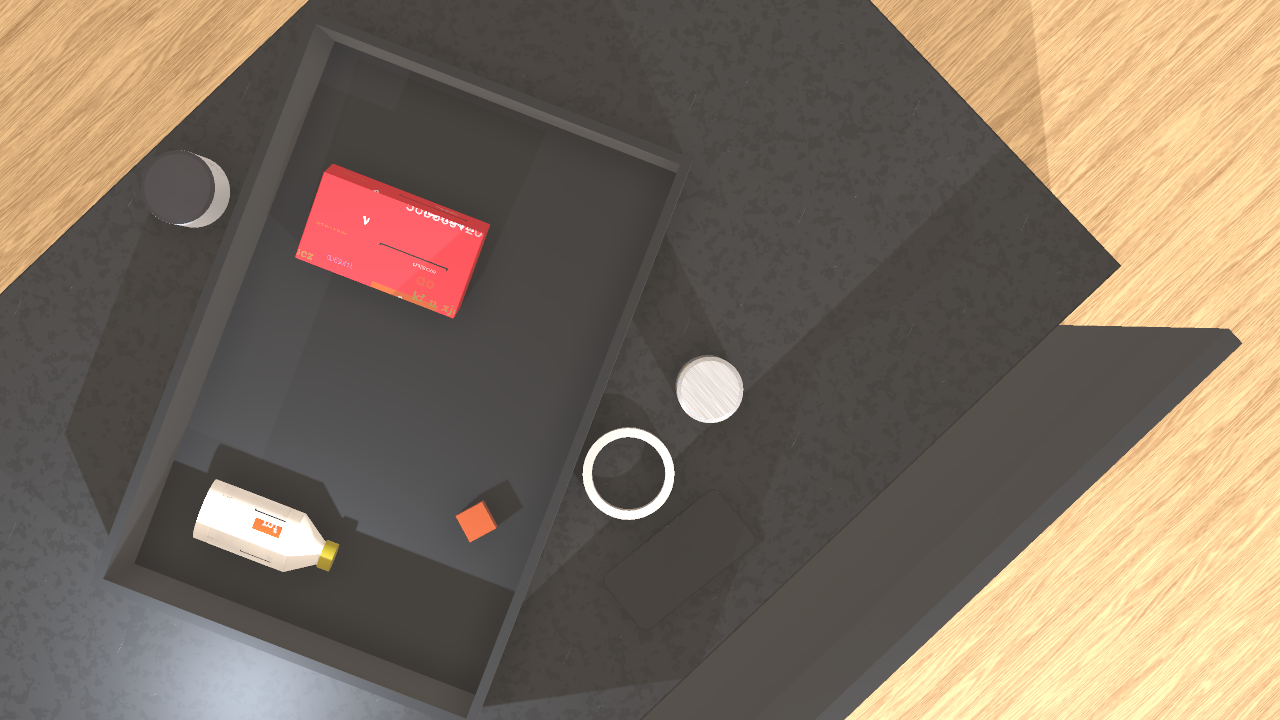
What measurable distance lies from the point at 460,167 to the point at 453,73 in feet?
0.611

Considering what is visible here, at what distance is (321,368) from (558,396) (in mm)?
247

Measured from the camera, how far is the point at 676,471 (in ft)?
9.421

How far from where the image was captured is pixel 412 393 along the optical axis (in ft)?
9.407

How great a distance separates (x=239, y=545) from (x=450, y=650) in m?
0.246

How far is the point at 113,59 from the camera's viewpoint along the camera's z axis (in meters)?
3.812

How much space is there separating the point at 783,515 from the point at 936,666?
102.2 centimetres

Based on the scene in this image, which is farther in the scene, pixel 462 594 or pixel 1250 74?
pixel 1250 74

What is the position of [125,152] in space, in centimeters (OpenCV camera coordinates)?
(-70.9, -28.6, 381.4)

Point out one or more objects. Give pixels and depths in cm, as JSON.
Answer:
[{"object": "bottle", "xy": [261, 530], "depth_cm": 280.6}, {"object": "block", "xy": [476, 521], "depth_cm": 283.9}]

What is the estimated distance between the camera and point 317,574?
2870 mm

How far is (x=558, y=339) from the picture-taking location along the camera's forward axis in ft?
9.404

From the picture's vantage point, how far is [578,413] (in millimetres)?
2868

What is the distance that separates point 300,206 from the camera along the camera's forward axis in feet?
9.397

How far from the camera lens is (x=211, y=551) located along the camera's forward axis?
2.870 m

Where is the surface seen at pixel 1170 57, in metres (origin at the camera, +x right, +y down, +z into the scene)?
(0.731, -0.417, 3.812)

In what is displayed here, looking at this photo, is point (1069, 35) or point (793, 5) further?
point (1069, 35)
